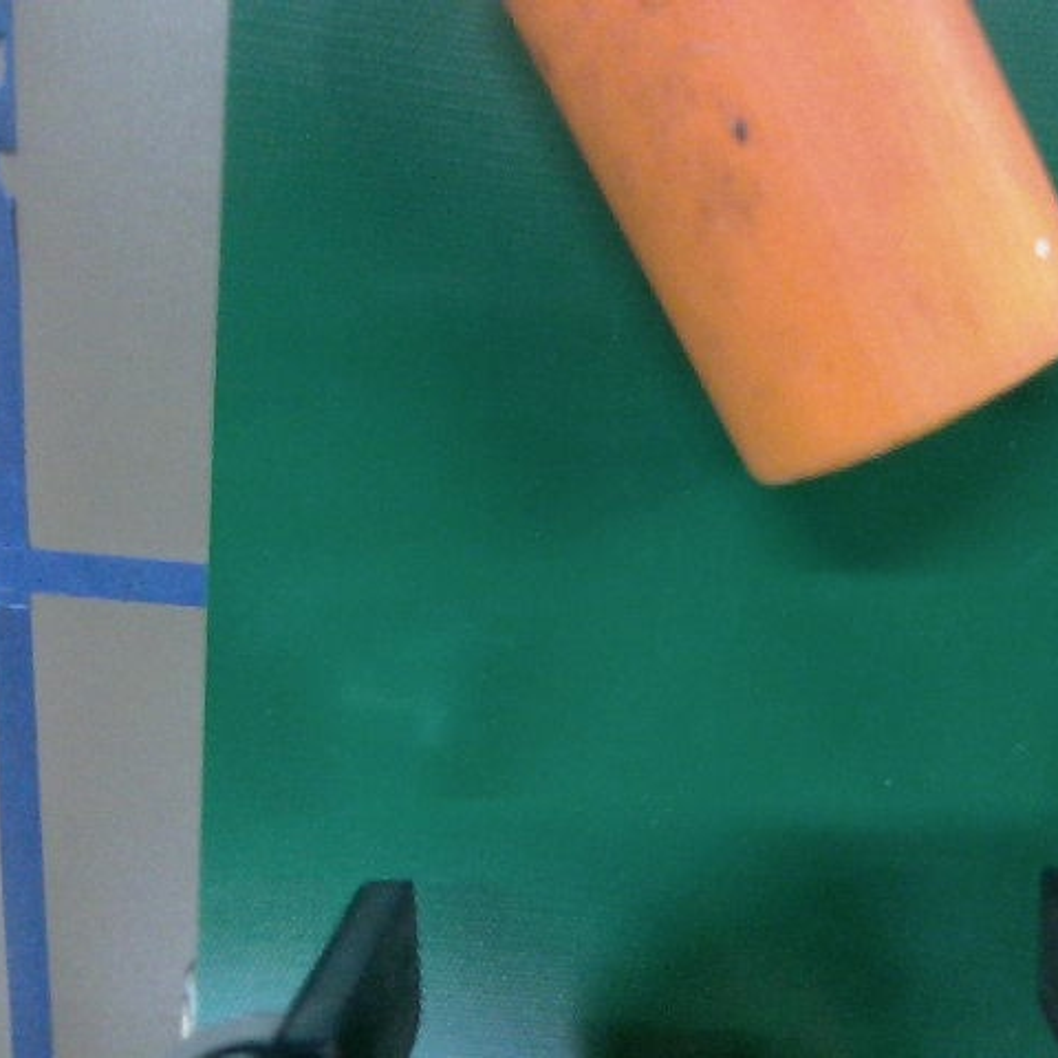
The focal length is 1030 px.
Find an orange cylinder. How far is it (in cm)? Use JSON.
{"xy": [829, 192], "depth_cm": 11.6}
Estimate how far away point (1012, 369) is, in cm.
12.1
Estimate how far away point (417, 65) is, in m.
0.136
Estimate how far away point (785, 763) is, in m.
0.154
